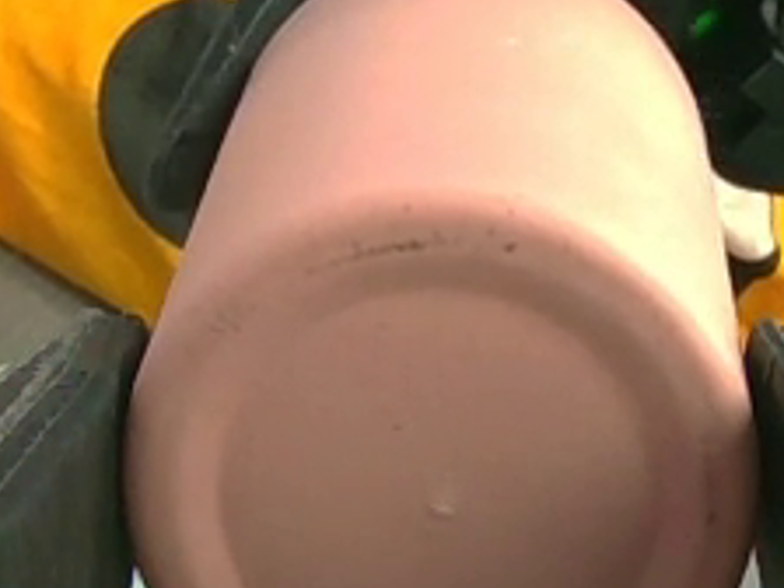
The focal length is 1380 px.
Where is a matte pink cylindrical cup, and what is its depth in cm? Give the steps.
Location: (439, 470)
Opposite edges: (148, 357), (736, 357)
Size in pixels = 736 − 148 = 588 px
Real size ≈ 5.4 cm
Distance = focal length × real size ÷ size in pixels = 1380 × 5.4 ÷ 588 = 12.7 cm
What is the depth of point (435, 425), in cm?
12.8
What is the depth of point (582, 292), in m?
0.125
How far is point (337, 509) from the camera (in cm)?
12.9
